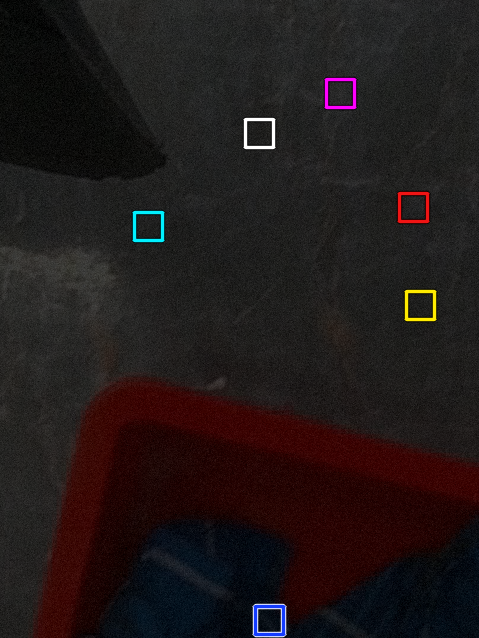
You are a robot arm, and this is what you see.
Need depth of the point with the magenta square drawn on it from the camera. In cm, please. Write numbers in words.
thirty-nine centimetres
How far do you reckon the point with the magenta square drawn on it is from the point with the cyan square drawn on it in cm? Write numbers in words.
ten centimetres
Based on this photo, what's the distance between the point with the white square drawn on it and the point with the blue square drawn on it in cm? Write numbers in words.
twenty-one centimetres
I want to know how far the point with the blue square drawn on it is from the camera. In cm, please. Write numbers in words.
thirty-nine centimetres
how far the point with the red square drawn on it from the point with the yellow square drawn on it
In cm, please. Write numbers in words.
four centimetres
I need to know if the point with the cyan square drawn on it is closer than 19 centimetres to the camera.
no
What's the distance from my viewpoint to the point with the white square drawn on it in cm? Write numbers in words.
thirty-nine centimetres
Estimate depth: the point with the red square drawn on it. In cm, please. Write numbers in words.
forty centimetres
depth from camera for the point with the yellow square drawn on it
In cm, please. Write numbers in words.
forty centimetres
